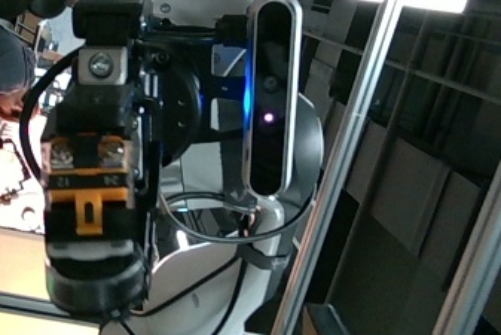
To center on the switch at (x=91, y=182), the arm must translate left.
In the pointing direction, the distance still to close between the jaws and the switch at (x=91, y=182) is 0.159 m.
